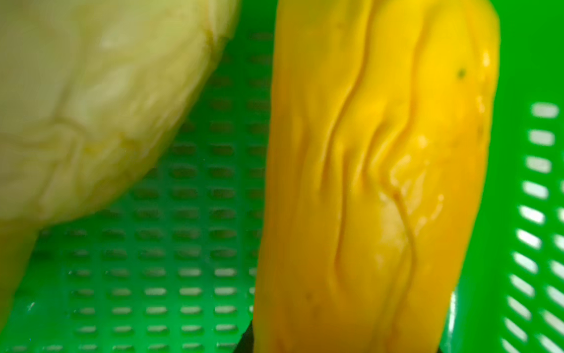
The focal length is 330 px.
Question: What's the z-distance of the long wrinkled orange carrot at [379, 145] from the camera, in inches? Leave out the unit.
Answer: 2.1

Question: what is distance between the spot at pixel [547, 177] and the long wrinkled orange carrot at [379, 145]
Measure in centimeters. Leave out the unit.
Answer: 6.6

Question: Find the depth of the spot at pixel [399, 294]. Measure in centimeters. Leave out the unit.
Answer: 6.0

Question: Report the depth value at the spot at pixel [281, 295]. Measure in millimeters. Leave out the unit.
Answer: 65

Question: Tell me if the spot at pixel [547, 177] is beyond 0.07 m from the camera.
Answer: Yes.

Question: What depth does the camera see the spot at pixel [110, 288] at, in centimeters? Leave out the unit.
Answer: 12.4

